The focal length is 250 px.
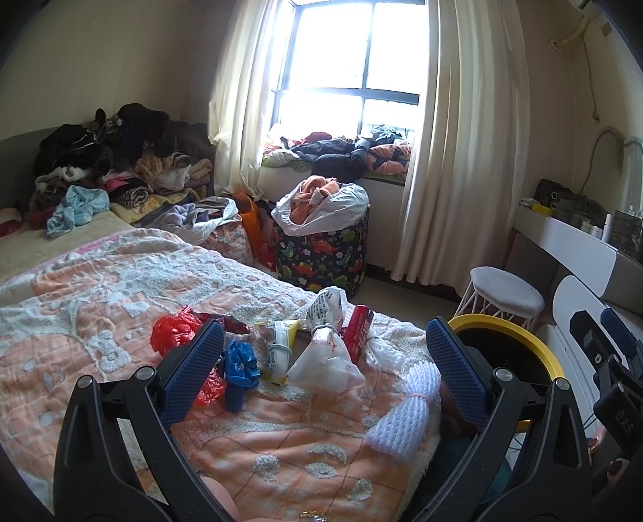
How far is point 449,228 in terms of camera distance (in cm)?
123.7

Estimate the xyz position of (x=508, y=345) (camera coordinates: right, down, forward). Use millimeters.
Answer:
(382, 183, 371)

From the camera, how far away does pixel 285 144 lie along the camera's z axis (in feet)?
6.379

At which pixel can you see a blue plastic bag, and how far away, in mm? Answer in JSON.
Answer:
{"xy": [239, 363], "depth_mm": 246}

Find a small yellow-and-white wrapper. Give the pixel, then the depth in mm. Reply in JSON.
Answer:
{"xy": [279, 348], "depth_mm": 283}

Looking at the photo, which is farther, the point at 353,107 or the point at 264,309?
the point at 353,107

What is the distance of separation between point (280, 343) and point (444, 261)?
51.26 inches

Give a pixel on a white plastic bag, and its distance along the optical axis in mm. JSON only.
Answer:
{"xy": [327, 357], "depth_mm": 243}

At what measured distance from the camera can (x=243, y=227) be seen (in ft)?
4.947

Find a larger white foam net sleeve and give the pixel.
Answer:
[406, 413]

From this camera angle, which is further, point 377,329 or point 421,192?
point 421,192

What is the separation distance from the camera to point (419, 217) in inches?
49.63

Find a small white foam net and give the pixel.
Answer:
(379, 354)

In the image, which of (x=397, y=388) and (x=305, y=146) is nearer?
(x=397, y=388)

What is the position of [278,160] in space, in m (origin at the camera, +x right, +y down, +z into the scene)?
(-0.302, -0.684, 1.665)

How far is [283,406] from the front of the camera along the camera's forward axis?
237 mm

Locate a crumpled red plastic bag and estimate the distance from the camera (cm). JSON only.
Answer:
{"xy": [175, 331], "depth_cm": 23.5}

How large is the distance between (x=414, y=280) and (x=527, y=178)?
0.946 m

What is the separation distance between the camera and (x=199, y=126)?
5.418 ft

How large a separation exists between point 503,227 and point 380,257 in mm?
797

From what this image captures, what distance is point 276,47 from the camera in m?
1.336

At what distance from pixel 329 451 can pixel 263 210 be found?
67.47 inches

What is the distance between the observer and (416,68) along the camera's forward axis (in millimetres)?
1637
